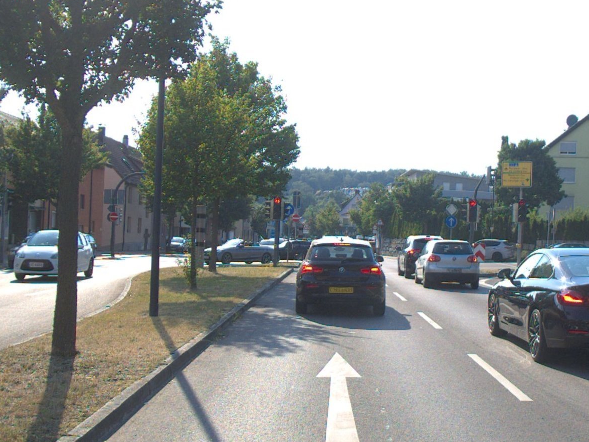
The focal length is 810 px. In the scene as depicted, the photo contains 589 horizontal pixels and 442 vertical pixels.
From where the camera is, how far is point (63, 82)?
781 centimetres

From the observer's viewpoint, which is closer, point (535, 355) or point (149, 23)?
point (149, 23)

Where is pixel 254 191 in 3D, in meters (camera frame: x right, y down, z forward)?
(-1.44, -1.04, 30.08)

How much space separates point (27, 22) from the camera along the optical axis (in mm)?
8298

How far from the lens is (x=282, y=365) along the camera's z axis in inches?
369

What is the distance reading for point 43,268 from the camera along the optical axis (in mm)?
26013

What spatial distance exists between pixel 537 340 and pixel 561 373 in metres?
0.99

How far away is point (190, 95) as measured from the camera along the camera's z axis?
2028 centimetres

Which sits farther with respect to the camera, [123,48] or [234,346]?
[234,346]

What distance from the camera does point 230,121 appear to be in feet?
62.8

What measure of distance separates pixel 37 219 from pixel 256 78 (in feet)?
105

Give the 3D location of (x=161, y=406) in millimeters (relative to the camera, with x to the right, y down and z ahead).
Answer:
(-1171, 1556, 7217)

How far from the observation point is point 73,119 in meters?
8.49

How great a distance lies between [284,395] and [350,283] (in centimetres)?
759

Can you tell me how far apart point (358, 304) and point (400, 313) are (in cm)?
112

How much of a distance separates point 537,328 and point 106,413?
5.83 meters

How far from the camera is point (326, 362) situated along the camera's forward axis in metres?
9.72

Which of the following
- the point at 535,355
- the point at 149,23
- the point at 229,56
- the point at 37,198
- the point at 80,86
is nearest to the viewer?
the point at 80,86

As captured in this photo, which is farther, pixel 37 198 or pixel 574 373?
pixel 37 198

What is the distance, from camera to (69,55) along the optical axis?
7.62 metres

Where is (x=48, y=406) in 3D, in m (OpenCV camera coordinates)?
(-1.96, 1.41, 6.59)

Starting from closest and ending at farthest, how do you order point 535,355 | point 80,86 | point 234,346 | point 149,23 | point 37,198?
1. point 80,86
2. point 149,23
3. point 535,355
4. point 234,346
5. point 37,198

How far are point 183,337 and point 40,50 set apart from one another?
4.00 meters
